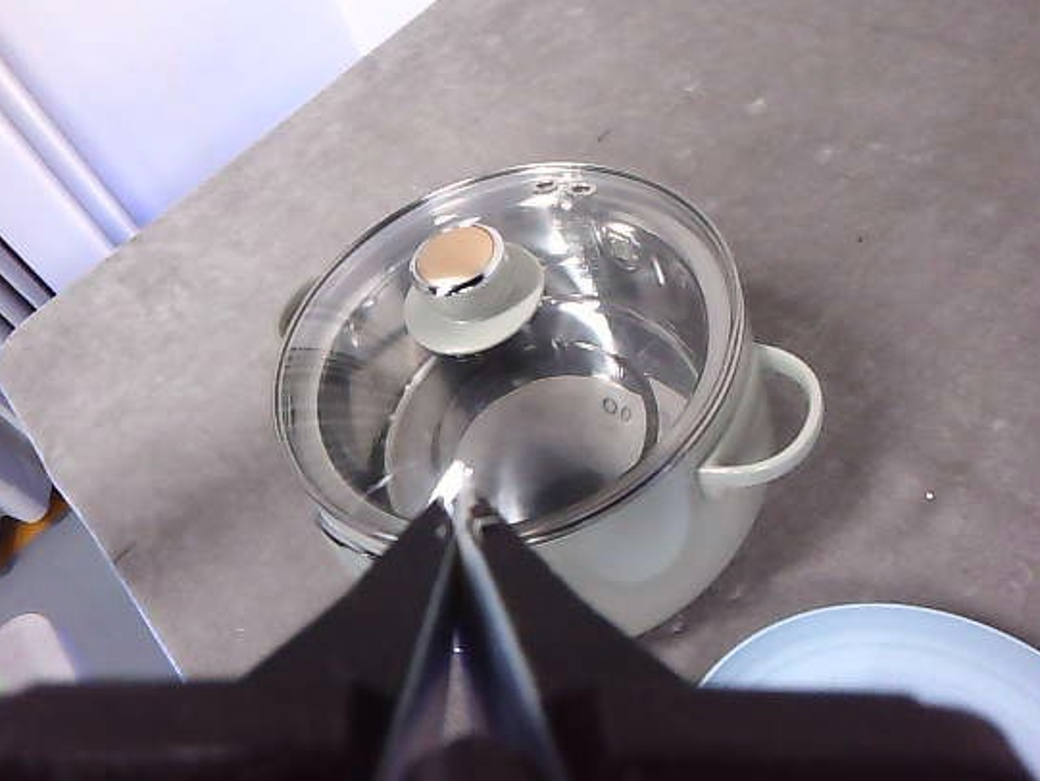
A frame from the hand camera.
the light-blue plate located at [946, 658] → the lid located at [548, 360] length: 0.259 m
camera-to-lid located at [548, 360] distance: 0.543 m
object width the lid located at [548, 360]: 0.227 m
